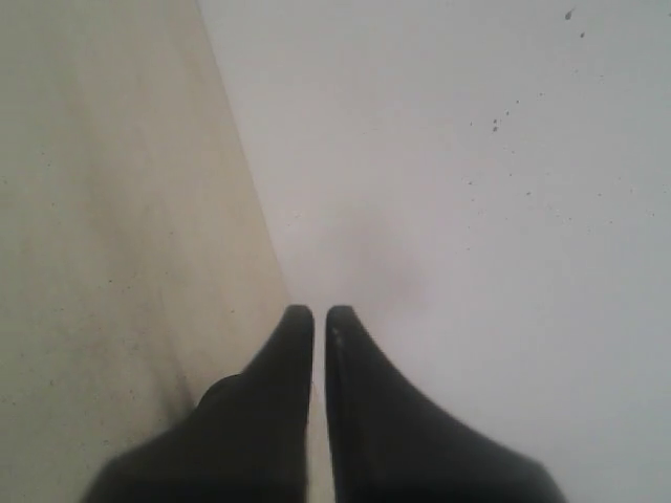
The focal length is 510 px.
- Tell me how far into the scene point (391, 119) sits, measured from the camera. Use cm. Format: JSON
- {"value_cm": 51.3}
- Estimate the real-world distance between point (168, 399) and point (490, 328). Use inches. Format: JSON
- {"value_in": 13.3}
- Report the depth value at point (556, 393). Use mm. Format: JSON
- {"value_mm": 553}
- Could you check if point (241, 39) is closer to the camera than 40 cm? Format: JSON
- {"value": false}
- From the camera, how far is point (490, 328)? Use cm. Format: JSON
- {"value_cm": 54.7}
